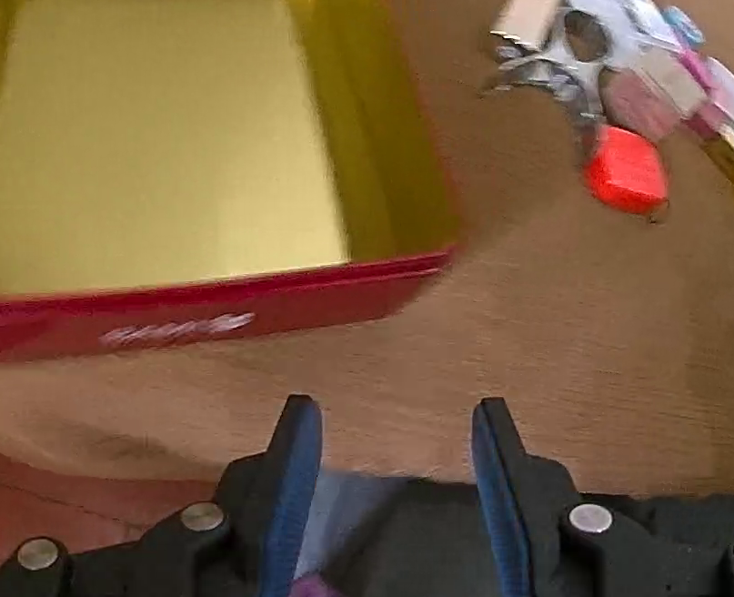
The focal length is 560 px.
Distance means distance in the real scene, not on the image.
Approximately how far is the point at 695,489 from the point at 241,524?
0.820ft

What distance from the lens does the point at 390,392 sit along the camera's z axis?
8.12 inches

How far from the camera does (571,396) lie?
0.756 ft

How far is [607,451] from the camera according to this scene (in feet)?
0.742

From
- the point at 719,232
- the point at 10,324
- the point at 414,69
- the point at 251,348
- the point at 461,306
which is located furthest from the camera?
the point at 719,232

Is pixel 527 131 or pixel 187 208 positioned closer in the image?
pixel 187 208

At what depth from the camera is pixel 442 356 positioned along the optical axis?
218 millimetres

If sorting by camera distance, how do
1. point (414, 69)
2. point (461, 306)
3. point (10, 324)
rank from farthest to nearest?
point (414, 69), point (461, 306), point (10, 324)

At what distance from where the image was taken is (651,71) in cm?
26.3

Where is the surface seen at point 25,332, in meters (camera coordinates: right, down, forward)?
(-0.096, 0.011, 0.137)

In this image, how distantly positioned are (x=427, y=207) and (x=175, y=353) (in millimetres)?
101

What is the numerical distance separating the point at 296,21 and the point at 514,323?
6.95 inches

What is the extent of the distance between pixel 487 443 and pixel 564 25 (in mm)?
290

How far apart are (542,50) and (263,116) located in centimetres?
16.1

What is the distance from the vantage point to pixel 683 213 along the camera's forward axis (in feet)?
0.992

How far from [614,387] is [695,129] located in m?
0.213

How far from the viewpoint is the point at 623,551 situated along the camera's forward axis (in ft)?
0.218

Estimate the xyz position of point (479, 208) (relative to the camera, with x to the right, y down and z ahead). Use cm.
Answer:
(5.1, -4.1, 25.0)

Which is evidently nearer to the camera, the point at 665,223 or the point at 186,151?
the point at 186,151

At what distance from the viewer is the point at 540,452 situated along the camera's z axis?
216mm

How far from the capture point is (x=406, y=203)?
203 millimetres

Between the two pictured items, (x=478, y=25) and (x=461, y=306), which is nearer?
(x=461, y=306)

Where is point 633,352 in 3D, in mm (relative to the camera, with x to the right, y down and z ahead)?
(129, 28, 250)
